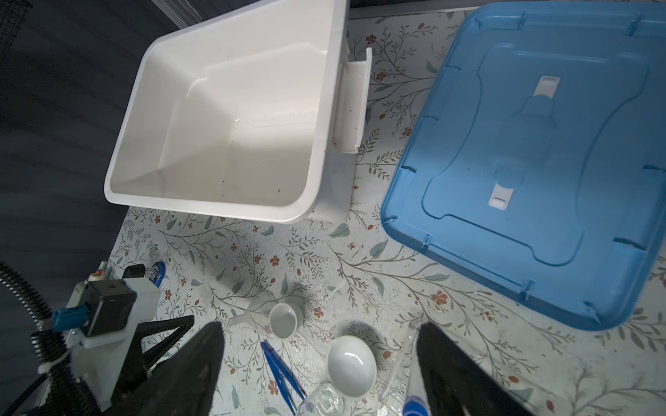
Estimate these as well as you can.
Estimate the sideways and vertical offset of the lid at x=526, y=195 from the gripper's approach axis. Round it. 24 centimeters right / 3 centimeters down
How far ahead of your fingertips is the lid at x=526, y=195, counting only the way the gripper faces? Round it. 18 centimeters
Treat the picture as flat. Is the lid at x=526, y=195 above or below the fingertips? above
